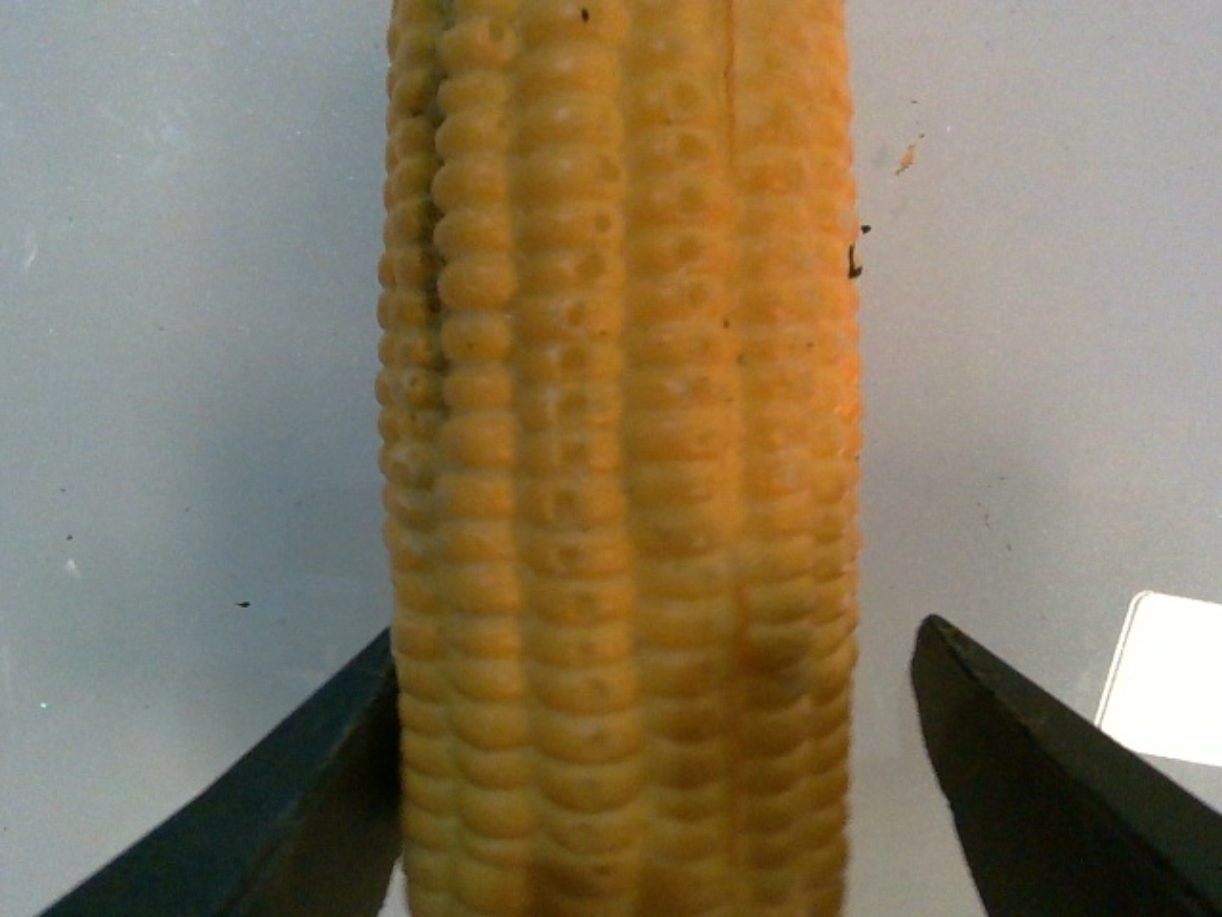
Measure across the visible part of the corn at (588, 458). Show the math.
True size ~ 4.3 cm
Endpoints: (382, 458), (856, 458)
Apparent size = 856 - 382 = 474 px
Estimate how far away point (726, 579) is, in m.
0.065
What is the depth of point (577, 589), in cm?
6.3
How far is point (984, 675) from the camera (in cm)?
8.5
